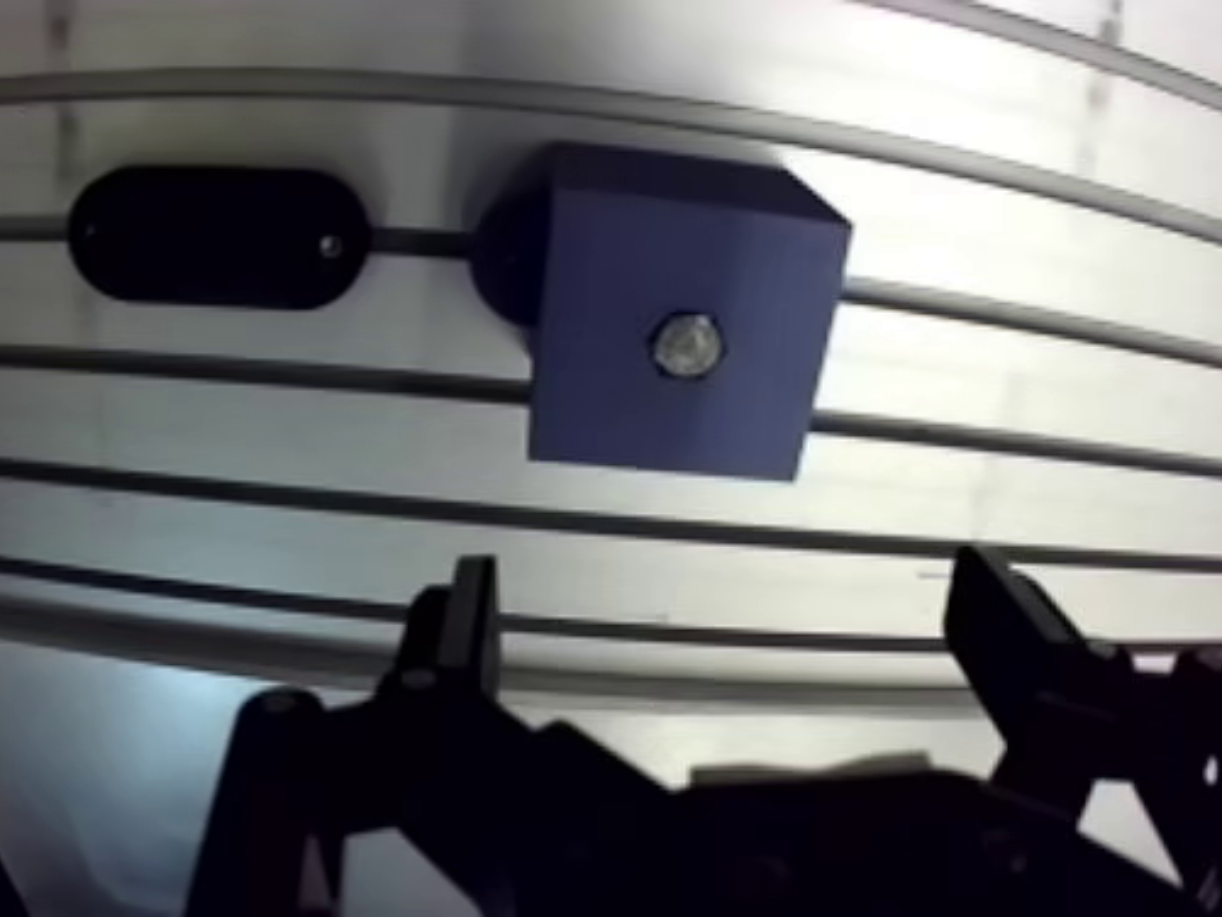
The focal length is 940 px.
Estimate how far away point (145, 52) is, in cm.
25.5
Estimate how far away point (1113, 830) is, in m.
0.443
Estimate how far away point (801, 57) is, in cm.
26.1
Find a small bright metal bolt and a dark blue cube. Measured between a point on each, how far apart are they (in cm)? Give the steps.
Small bright metal bolt: pixel (686, 345), depth ≈ 23.4 cm
Dark blue cube: pixel (686, 237), depth ≈ 22.1 cm
Offset across the image ≈ 2.5 cm
Depth offset = 23.4 - 22.1 = 1.3 cm
Distance = sqrt(offset across the image^2 + depth offset^2) = sqrt(2.5^2 + 1.3^2) = 2.8 cm
